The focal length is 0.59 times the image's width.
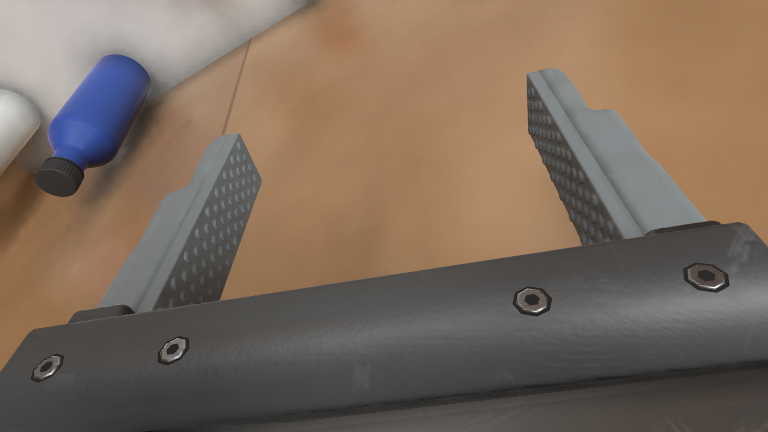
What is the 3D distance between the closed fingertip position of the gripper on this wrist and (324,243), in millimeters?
120

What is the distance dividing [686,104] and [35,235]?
1.964ft

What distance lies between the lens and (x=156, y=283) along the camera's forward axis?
10.0cm

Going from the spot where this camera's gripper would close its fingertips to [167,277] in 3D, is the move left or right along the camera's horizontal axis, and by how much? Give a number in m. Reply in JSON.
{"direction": "left", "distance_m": 0.047}

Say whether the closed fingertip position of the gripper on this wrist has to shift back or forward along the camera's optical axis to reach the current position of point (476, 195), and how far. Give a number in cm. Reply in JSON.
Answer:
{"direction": "forward", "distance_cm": 7.4}

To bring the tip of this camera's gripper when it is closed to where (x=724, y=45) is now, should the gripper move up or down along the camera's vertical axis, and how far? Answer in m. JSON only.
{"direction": "up", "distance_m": 0.049}

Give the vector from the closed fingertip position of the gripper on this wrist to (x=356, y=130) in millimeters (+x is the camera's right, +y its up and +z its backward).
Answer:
(-19, 31, -166)

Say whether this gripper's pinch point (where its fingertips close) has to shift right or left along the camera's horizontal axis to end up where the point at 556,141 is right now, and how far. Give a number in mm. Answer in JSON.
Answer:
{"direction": "right", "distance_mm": 42}

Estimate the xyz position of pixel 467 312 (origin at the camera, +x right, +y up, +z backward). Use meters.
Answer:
(0.011, -0.013, -0.060)

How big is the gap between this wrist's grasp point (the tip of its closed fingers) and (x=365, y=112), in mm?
181

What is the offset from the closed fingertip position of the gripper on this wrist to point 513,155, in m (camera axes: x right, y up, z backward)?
(0.064, 0.002, -0.079)

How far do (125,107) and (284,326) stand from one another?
555mm

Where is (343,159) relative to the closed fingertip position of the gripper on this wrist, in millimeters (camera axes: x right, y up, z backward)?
(-26, 9, -151)

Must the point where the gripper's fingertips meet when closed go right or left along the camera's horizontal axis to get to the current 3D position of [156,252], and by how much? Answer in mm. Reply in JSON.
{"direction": "left", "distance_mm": 53}

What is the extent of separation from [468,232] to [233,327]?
157mm

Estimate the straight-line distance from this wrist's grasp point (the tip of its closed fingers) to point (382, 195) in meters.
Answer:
0.11

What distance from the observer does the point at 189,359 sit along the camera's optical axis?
2.54 inches

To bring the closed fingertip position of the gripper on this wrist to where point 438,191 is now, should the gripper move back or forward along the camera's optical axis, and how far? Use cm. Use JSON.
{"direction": "forward", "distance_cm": 8.9}

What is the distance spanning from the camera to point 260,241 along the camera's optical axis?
28.9 cm

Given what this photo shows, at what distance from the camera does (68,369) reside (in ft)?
0.22
